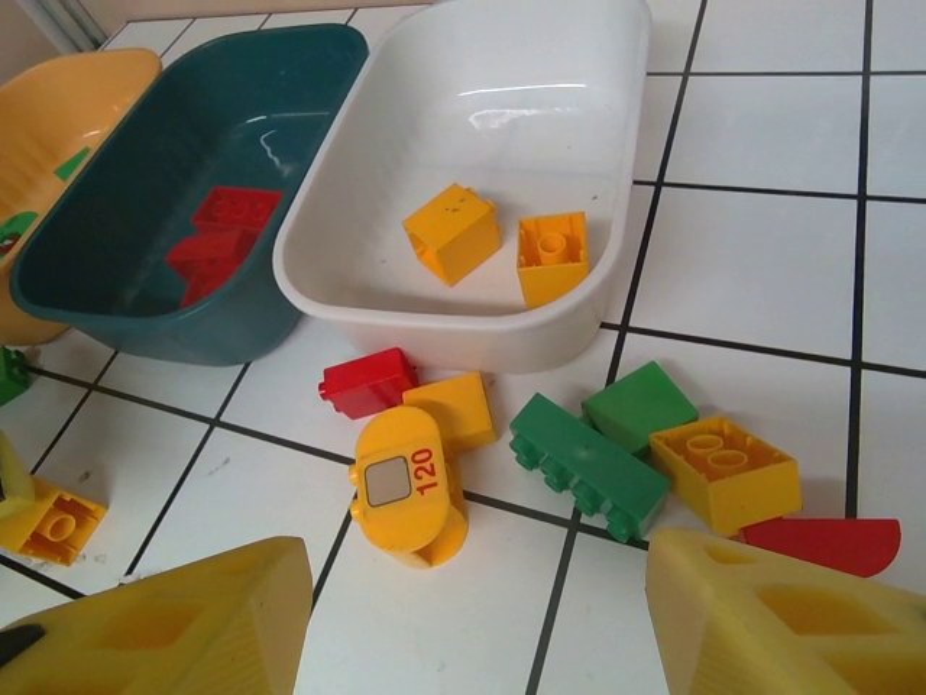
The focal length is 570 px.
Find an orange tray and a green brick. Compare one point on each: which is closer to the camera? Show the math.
Orange tray: pixel (62, 107), depth: about 47.3 cm
Green brick: pixel (612, 484), depth: about 21.3 cm
Compare the depths: 21.3 < 47.3
Closer to the camera: green brick
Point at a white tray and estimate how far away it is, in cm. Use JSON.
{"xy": [507, 100], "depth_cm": 38.5}
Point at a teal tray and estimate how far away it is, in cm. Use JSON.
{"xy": [239, 115], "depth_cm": 43.7}
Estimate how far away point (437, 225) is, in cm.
30.0
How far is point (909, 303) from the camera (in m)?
0.254
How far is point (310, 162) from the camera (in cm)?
30.7
